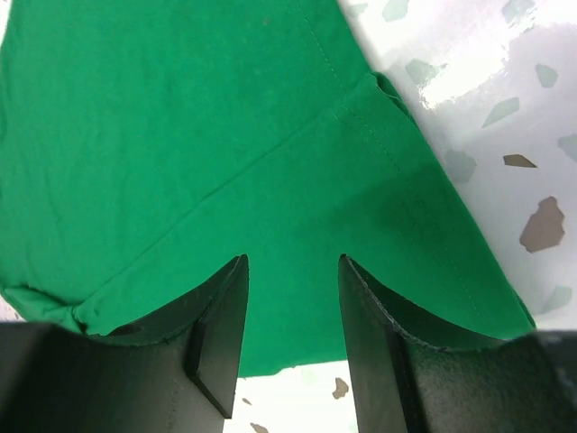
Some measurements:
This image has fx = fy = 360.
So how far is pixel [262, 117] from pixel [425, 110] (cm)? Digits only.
7.9
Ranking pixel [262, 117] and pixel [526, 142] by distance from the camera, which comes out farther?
pixel [262, 117]
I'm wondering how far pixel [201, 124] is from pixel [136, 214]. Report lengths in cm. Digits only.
10.7
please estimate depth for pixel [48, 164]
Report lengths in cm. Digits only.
31.8
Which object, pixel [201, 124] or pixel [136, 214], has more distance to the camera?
pixel [136, 214]
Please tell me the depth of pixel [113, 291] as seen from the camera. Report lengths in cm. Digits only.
33.4
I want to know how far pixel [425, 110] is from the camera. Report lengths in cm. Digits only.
14.0
